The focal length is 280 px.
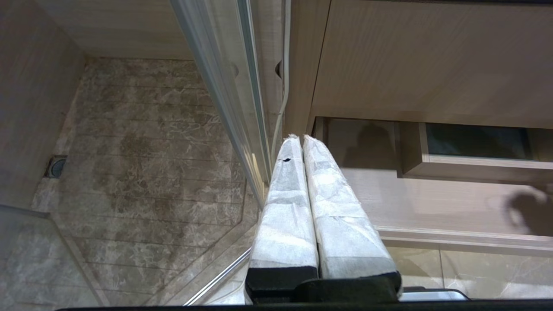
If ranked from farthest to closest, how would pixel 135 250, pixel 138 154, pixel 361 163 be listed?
pixel 138 154, pixel 135 250, pixel 361 163

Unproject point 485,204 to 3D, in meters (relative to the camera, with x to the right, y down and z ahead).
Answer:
(0.542, 0.126, 0.710)

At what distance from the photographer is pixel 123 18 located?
2.906 ft

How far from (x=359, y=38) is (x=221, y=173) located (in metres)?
0.655

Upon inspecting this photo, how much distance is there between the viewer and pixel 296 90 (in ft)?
1.608

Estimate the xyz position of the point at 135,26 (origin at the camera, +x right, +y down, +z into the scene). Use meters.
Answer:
(-0.455, -0.423, 0.917)

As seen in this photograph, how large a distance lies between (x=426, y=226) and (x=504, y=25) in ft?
1.621

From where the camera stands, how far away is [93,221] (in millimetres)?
845

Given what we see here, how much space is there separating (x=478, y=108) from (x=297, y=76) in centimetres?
35.7

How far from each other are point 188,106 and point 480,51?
853 mm

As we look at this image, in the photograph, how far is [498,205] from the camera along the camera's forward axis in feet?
2.330

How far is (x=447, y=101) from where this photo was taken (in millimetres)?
503

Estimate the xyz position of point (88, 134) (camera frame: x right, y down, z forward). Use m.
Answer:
(-0.632, -0.073, 0.951)

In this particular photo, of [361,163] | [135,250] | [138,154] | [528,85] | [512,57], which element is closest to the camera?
[512,57]

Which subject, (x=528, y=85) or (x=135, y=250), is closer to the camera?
(x=528, y=85)

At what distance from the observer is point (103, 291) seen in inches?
30.75

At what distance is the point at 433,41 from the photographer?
363 mm

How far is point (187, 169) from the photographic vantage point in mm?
918

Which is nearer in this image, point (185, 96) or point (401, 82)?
point (401, 82)

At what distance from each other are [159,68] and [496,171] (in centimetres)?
109.6

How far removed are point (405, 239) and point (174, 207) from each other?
65.6 centimetres

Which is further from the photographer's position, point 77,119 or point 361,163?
point 77,119

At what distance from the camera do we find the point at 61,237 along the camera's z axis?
820mm
